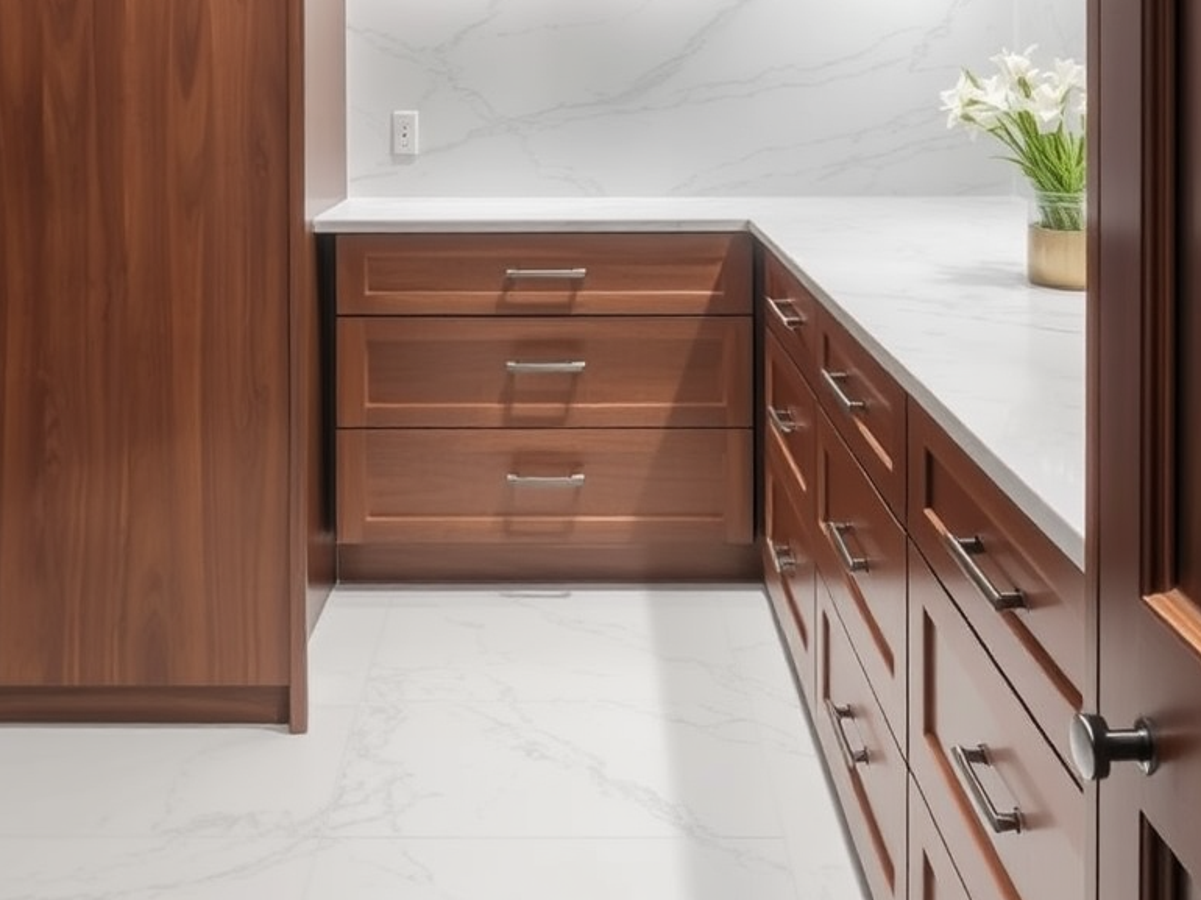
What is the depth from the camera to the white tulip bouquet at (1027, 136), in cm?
251.8
